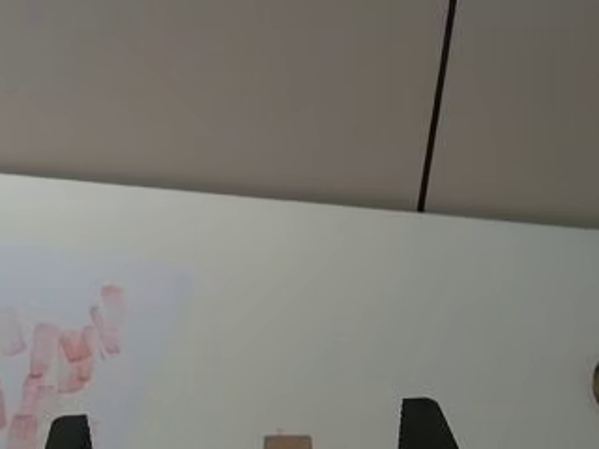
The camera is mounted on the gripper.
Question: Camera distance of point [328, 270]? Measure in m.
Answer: 0.435 metres

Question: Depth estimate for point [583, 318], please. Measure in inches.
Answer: 16.2 inches

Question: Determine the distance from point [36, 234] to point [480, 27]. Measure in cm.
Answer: 29.2 centimetres

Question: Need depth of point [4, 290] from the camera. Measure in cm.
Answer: 40.2 centimetres

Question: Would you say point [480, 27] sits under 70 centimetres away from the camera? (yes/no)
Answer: yes

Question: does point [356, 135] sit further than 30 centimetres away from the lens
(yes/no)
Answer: yes

